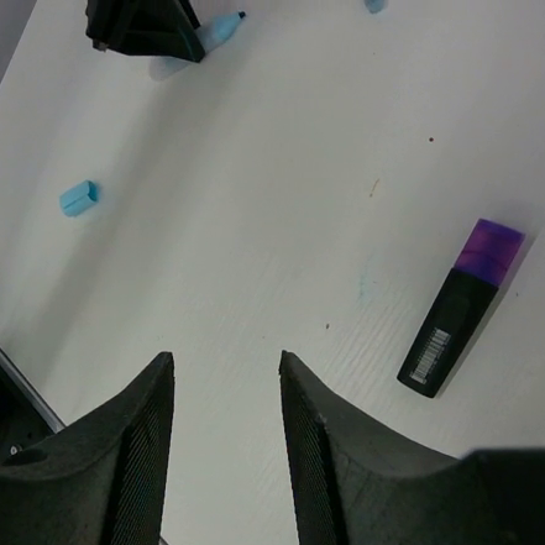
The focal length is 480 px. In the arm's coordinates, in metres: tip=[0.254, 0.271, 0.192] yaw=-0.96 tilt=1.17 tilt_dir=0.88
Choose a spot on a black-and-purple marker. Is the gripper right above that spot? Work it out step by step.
Black-and-purple marker: at (461, 307)
Spot straight below the gripper: (383, 387)
Offset right in the image ≈ 0.051 m
Offset up in the image ≈ 0.041 m
Image right, in the arm's axes = (cos(yaw), sin(yaw)) = (cos(-0.96), sin(-0.96)) = (0.574, -0.819)
Image up, in the arm's axes = (-sin(yaw), cos(yaw)) = (0.819, 0.574)
Move = offset right · image right + offset up · image up = 0.051 · (0.574, -0.819) + 0.041 · (0.819, 0.574) = (0.063, -0.018) m
Goal = tip + move = (0.254, 0.271) + (0.063, -0.018) = (0.317, 0.253) m
Length of the move = √(0.063² + (-0.018)²) = 0.066 m
Lined up (within 0.02 m)? 0.066 ≥ 0.02, so no
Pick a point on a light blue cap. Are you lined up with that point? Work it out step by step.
Light blue cap: at (78, 198)
Spot straight below the gripper: (383, 387)
Offset right in the image ≈ -0.270 m
Offset up in the image ≈ 0.185 m
Image right, in the arm's axes = (cos(yaw), sin(yaw)) = (cos(-0.96), sin(-0.96)) = (0.574, -0.819)
Image up, in the arm's axes = (-sin(yaw), cos(yaw)) = (0.819, 0.574)
Move = offset right · image right + offset up · image up = -0.270 · (0.574, -0.819) + 0.185 · (0.819, 0.574) = (-0.003, 0.327) m
Goal = tip + move = (0.254, 0.271) + (-0.003, 0.327) = (0.251, 0.598) m
Length of the move = √((-0.003)² + 0.327²) = 0.327 m
Lined up (within 0.02 m)? 0.327 ≥ 0.02, so no
